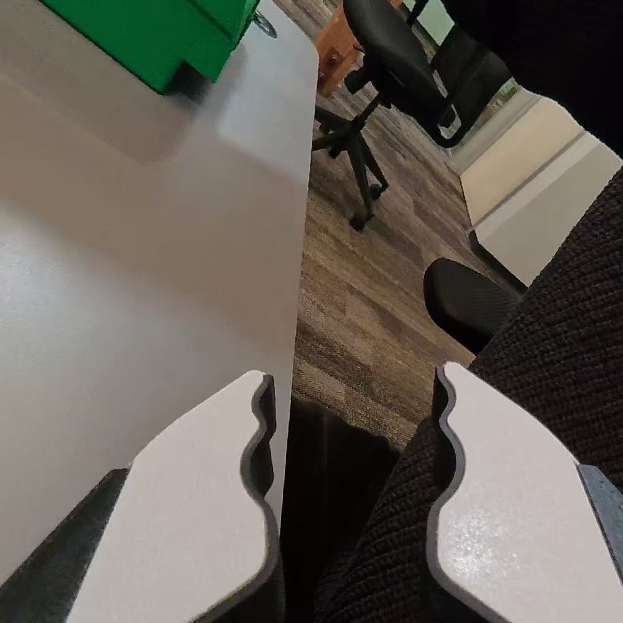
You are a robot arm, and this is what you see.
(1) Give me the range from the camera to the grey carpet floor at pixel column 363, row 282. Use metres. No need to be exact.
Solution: Estimated at 1.94 m.
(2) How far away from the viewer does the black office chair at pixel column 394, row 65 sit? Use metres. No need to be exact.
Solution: It's about 1.79 m away.
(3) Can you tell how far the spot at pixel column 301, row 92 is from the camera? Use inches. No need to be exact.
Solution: It's roughly 18 in from the lens.
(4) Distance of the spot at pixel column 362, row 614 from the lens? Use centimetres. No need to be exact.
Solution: Maybe 20 cm.
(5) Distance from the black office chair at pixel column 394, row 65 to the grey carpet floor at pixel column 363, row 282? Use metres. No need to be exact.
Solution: Around 0.70 m, point to point.
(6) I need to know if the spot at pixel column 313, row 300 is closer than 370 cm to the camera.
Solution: Yes
